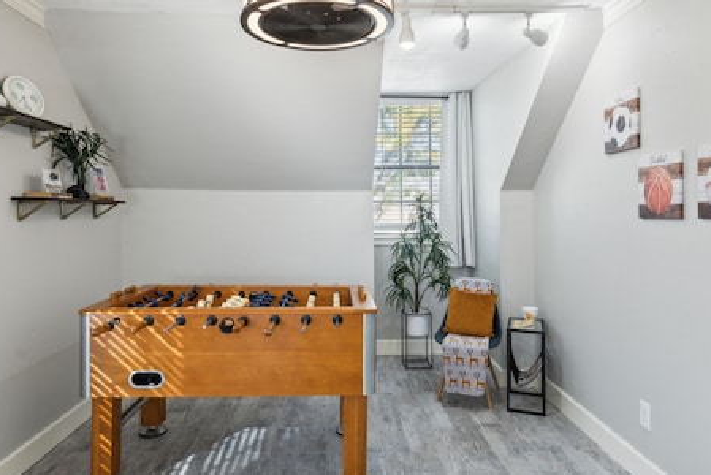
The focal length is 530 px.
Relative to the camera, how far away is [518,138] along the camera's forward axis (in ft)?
12.6

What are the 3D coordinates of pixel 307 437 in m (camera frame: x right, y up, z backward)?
(-0.30, -1.26, -3.44)

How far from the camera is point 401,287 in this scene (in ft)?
16.2

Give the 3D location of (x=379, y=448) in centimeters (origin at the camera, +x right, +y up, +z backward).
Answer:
(14, -127, -327)

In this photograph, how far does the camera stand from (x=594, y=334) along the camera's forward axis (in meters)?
3.34

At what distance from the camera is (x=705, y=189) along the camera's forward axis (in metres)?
2.33

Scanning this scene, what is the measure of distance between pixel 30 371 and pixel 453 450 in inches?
97.4

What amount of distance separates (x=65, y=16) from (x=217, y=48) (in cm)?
89

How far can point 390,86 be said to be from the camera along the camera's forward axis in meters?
4.87

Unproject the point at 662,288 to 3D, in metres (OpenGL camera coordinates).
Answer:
(1.54, -0.25, -2.67)

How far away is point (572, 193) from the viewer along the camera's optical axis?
3.60m

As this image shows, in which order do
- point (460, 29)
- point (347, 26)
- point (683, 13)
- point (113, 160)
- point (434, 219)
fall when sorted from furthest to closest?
point (434, 219) > point (113, 160) > point (460, 29) > point (683, 13) > point (347, 26)

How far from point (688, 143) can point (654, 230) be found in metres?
0.48

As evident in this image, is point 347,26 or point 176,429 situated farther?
point 176,429

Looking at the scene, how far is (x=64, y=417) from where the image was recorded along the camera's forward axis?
3403 mm

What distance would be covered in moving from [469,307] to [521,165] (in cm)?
117

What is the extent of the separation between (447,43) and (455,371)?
2349 mm

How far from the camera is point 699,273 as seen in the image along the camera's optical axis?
2.40m

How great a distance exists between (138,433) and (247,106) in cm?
229

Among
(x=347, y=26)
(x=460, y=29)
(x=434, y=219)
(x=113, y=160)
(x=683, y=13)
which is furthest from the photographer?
(x=434, y=219)

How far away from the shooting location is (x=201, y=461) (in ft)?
10.2

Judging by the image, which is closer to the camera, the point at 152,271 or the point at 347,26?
the point at 347,26
